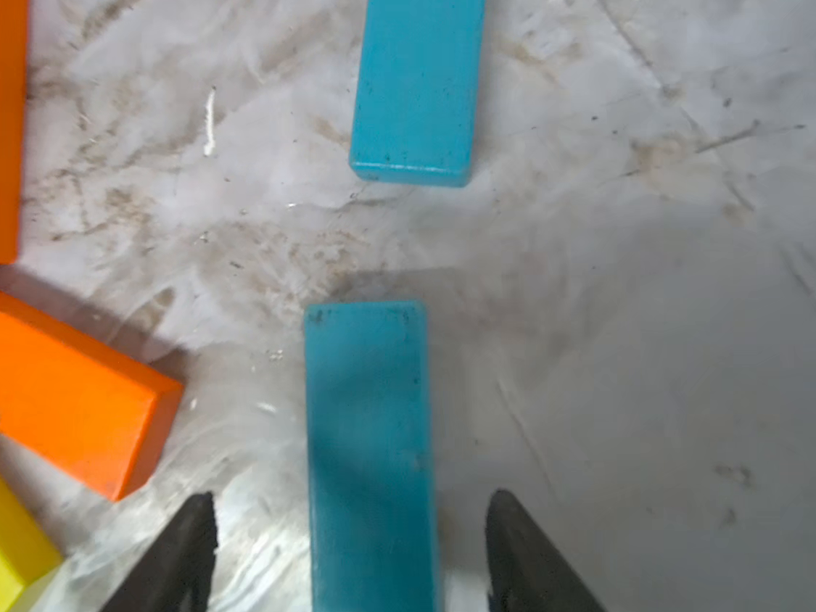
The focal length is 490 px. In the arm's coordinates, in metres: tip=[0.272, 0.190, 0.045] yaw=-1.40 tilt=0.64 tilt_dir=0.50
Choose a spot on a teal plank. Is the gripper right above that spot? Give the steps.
Teal plank: at (371, 414)
Where the gripper would land: (372, 490)
Gap right in the image ~ 0.000 m
Gap up in the image ~ 0.015 m
Image right, in the arm's axes = (cos(yaw), sin(yaw)) = (cos(-1.40), sin(-1.40)) = (0.170, -0.985)
Image up, in the arm's axes = (-sin(yaw), cos(yaw)) = (0.985, 0.170)
Move = gap right * image right + gap up * image up = 0.000 * (0.170, -0.985) + 0.015 * (0.985, 0.170) = (0.015, 0.003) m
New position = tip + move = (0.272, 0.190) + (0.015, 0.003) = (0.287, 0.193) m
Distance to move = sqrt(0.015**2 + 0.003**2) = 0.015 m
Lined up (within 0.02 m)? 0.015 < 0.02, so yes
